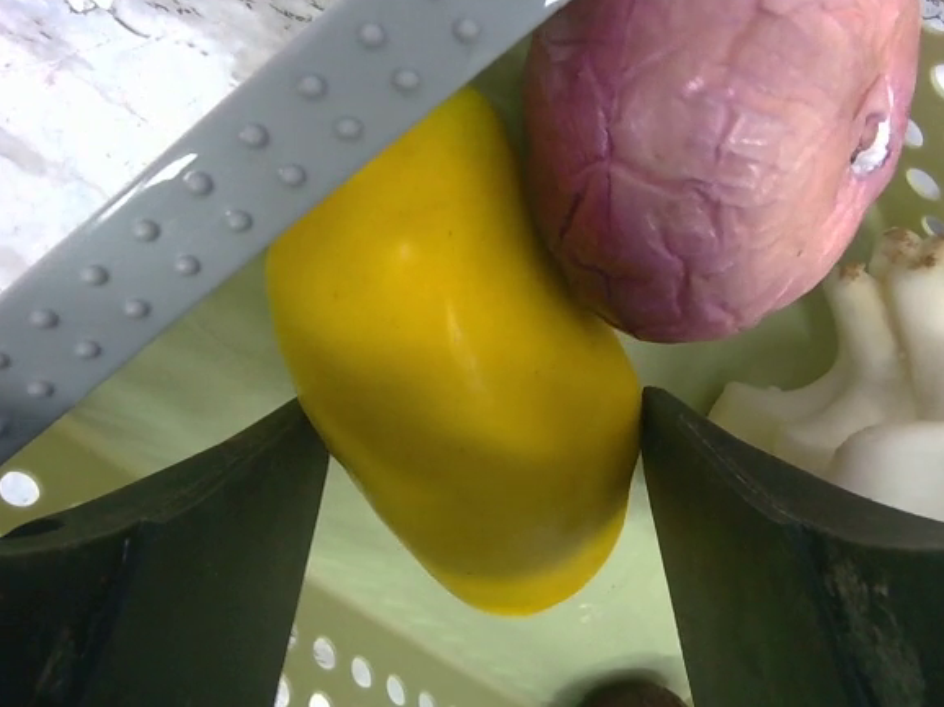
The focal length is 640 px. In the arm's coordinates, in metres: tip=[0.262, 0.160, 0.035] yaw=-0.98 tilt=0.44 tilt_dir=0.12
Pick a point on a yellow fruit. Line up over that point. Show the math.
Yellow fruit: at (476, 397)
Spot straight below the gripper: (484, 403)
Gap right in the image ≈ -0.008 m
Gap up in the image ≈ 0.028 m
Image right, in the arm's axes = (cos(yaw), sin(yaw)) = (cos(-0.98), sin(-0.98)) = (0.557, -0.830)
Image up, in the arm's axes = (-sin(yaw), cos(yaw)) = (0.830, 0.557)
Move = gap right * image right + gap up * image up = -0.008 * (0.557, -0.830) + 0.028 * (0.830, 0.557) = (0.019, 0.022) m
New position = tip + move = (0.262, 0.160) + (0.019, 0.022) = (0.281, 0.182) m
Distance to move = sqrt(0.019^2 + 0.022^2) = 0.029 m
Lined up already (within 0.02 m)? 0.029 >= 0.02, so no
